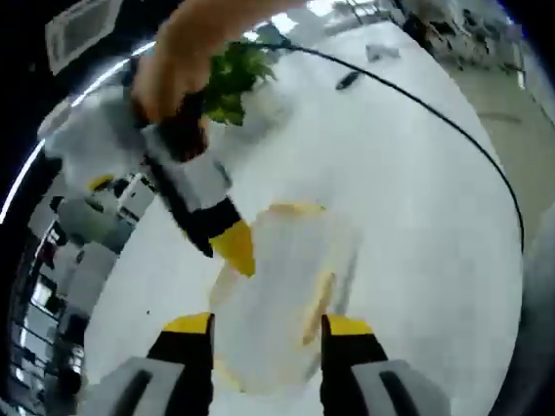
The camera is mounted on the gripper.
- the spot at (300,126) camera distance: 49 centimeters.
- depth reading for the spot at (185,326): 8 centimeters.
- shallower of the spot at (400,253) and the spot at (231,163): The spot at (400,253).
